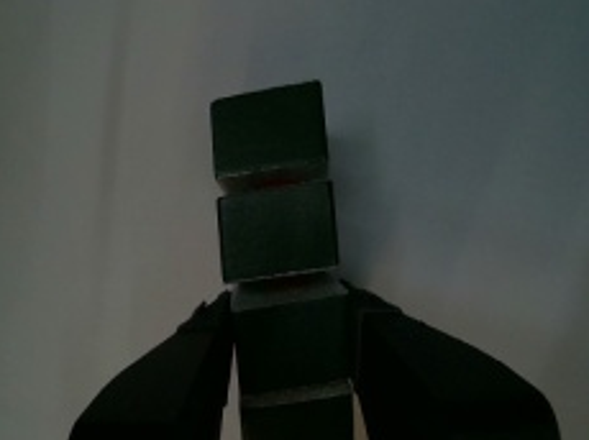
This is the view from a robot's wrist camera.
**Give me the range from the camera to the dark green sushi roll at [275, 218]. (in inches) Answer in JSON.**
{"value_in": 4.4}

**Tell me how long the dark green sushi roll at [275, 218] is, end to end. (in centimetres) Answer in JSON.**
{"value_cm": 3.2}

